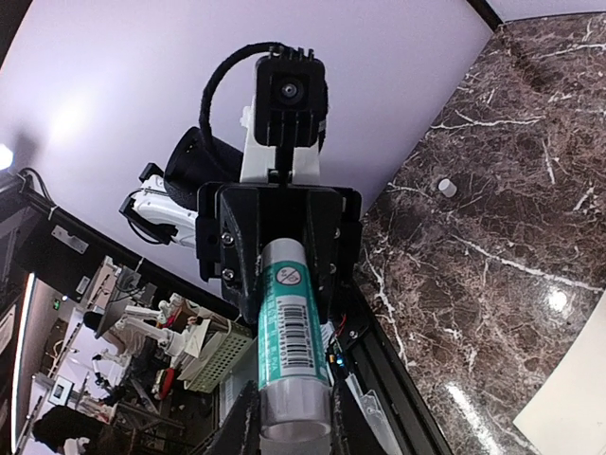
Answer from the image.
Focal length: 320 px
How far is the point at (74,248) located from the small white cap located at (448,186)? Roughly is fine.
approx. 91 cm
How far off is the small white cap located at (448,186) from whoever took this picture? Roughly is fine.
approx. 49 cm
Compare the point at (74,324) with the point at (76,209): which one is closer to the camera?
the point at (76,209)
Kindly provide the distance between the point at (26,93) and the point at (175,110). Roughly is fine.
approx. 38 cm
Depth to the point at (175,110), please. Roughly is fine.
approx. 61 cm
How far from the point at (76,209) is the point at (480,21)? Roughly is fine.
approx. 110 cm
